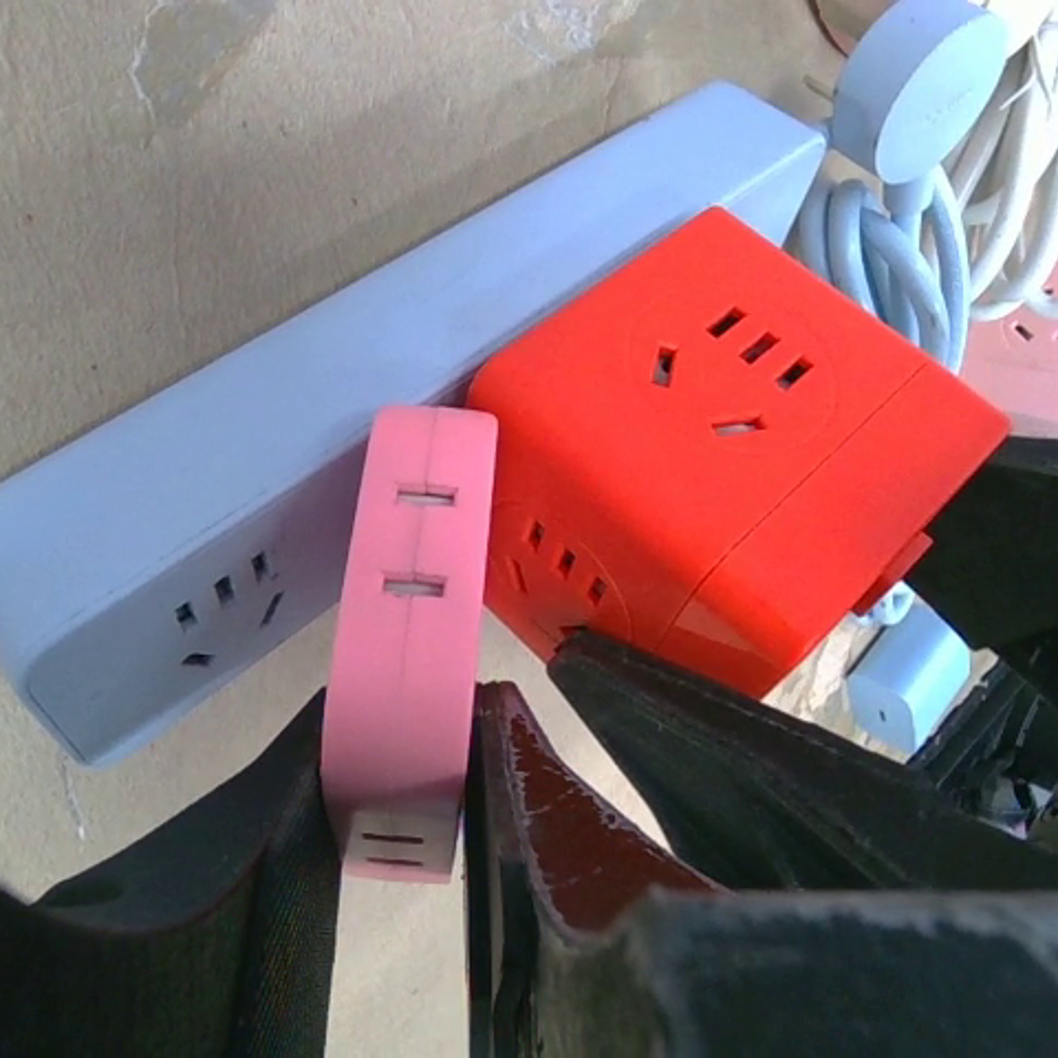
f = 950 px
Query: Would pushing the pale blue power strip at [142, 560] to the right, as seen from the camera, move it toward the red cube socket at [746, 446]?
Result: Yes
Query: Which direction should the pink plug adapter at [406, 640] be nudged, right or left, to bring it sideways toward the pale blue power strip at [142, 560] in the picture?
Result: Left
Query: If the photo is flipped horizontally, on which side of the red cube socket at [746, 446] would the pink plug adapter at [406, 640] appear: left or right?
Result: Right
